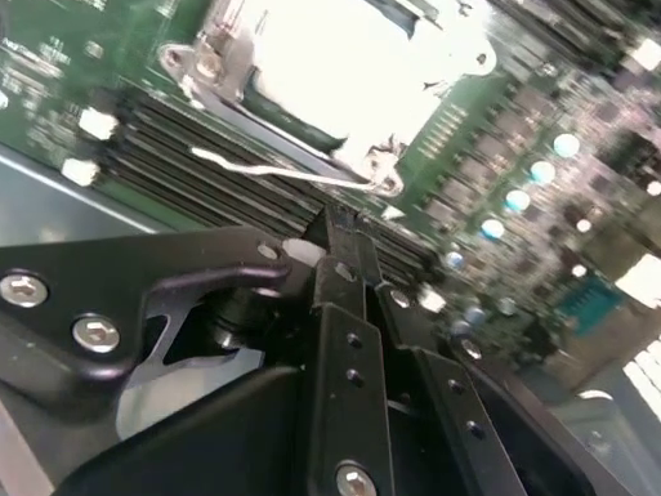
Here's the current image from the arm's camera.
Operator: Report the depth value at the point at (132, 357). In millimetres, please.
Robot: 68 mm
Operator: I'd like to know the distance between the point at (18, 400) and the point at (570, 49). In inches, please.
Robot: 8 in
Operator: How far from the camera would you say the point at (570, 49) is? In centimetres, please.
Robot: 18 cm
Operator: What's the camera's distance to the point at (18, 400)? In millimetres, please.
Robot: 64 mm
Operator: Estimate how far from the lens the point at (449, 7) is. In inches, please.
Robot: 7 in
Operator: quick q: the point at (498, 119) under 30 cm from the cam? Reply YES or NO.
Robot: YES
